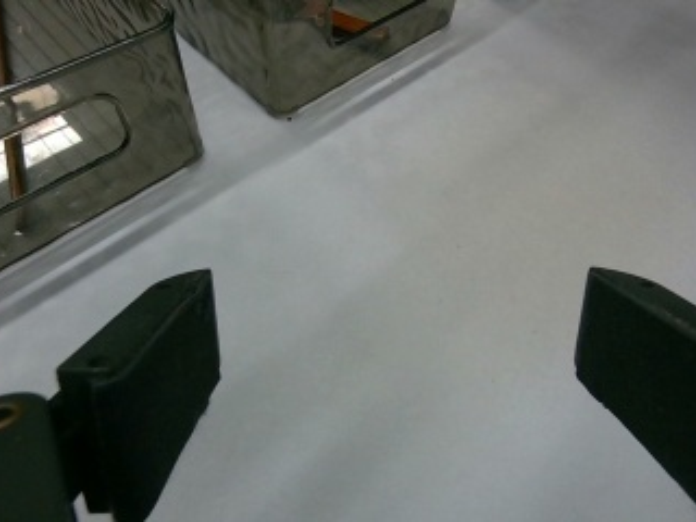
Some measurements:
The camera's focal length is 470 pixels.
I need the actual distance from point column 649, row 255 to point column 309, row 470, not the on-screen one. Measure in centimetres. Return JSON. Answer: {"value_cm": 19.5}
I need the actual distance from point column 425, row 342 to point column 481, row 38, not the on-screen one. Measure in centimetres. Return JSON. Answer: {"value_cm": 22.0}
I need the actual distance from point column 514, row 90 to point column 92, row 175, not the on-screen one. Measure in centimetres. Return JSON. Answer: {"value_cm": 23.8}
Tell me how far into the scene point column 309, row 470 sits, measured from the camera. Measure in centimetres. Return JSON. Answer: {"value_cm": 17.7}
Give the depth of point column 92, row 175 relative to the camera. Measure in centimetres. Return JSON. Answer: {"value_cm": 20.3}
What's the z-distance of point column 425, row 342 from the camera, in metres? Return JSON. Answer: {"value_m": 0.205}
